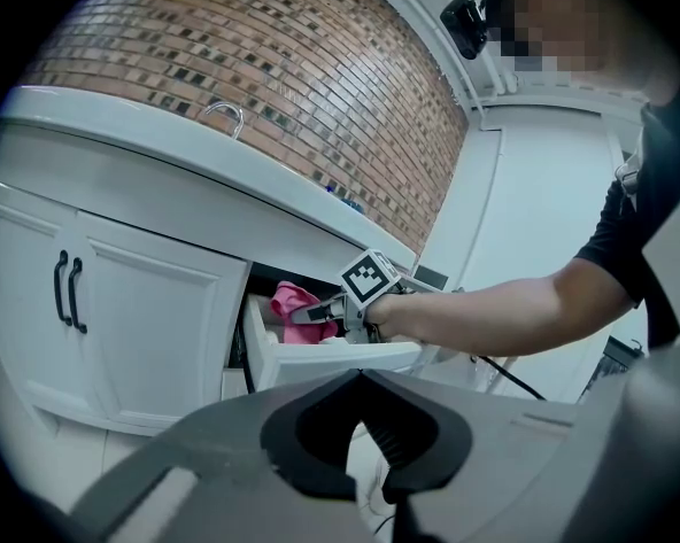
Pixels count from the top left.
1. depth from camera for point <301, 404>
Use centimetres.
About 6.1 centimetres from the camera.
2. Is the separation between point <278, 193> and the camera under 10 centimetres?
no
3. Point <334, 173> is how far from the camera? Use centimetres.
74.2 centimetres, roughly.
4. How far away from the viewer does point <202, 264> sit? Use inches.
That's 8.8 inches.
